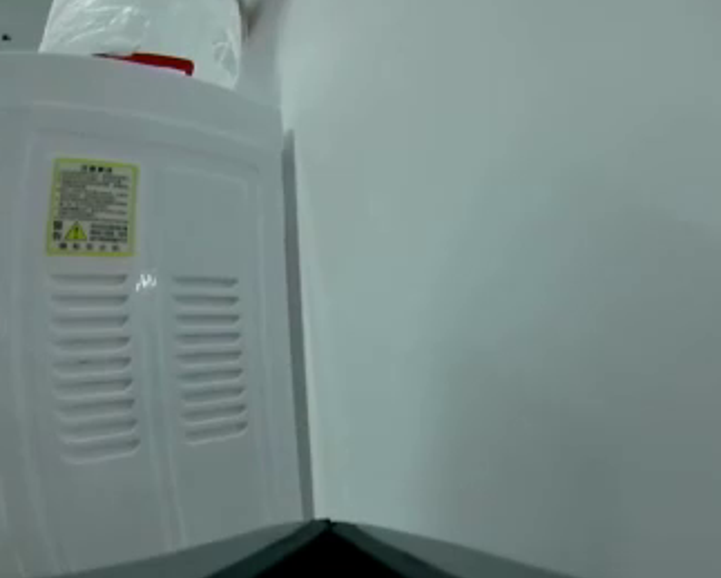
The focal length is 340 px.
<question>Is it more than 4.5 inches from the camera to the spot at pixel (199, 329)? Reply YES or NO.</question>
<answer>YES</answer>
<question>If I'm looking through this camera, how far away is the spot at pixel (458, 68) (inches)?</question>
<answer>approx. 6.9 inches</answer>
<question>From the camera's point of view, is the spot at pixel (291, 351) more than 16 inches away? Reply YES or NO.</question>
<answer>NO</answer>
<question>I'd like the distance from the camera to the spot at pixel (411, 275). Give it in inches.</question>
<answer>approx. 7.7 inches</answer>
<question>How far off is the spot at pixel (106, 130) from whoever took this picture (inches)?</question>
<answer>approx. 7.8 inches</answer>
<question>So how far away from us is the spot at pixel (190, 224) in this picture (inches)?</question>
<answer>approx. 9.0 inches</answer>
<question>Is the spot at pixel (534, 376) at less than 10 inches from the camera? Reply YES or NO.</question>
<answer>YES</answer>
